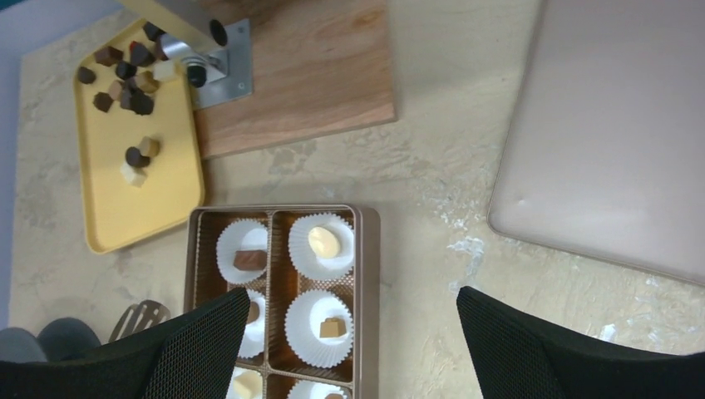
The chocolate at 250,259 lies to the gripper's left.
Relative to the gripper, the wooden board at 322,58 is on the left.
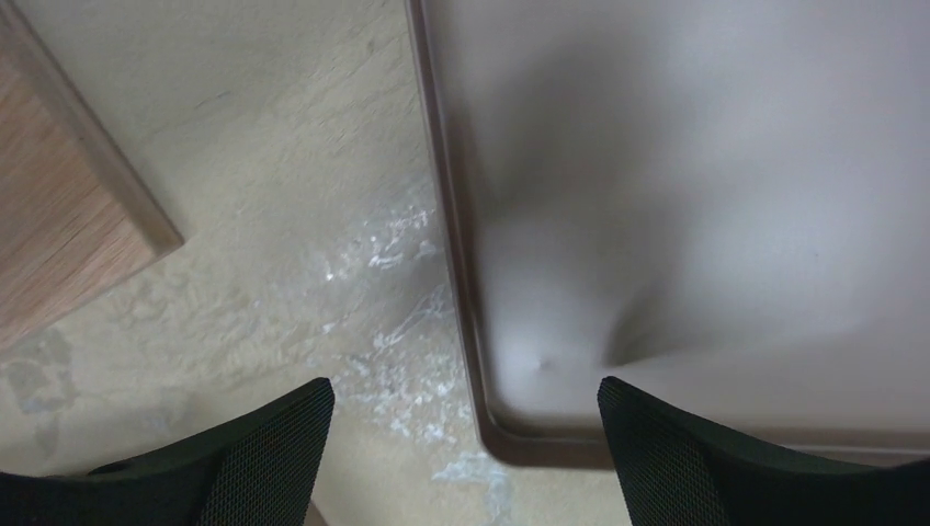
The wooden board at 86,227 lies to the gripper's left.
